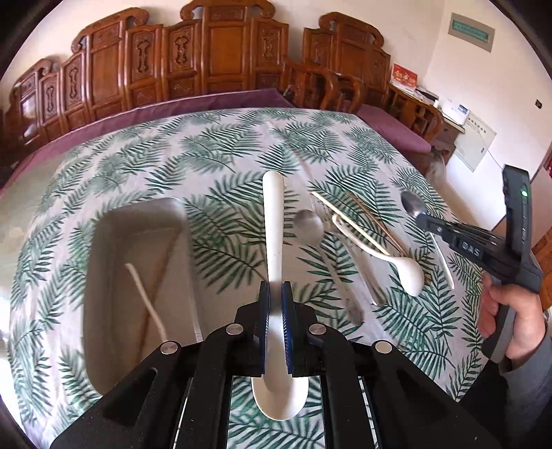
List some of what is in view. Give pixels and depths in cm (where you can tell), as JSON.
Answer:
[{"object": "grey tray", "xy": [103, 242], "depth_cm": 19.2}, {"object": "white spoon", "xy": [273, 221]}, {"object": "metal spoon", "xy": [306, 225], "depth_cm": 29.2}, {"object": "white utensil", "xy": [145, 301], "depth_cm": 19.7}]

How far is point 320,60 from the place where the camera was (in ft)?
3.109

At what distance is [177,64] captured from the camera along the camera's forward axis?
75.8 centimetres

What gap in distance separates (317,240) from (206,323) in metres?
0.171

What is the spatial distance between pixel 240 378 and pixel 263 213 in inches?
8.26

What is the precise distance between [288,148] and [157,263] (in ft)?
1.076

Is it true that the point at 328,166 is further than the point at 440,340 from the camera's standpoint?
Yes

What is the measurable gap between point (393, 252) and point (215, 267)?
25.1 cm

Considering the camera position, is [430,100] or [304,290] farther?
[430,100]

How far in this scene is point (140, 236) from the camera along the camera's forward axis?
241 mm

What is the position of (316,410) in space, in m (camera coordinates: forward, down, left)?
(0.153, 0.172, -0.040)

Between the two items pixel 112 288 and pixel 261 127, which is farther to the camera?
pixel 261 127

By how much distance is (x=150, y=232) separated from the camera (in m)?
0.246

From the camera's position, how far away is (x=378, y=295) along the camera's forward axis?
0.782ft

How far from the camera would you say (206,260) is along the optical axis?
0.241m

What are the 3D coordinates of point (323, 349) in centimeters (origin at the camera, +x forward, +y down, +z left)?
(6.8, 4.1, -1.7)

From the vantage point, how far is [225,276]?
232 millimetres

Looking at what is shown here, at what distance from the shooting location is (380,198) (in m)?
0.357
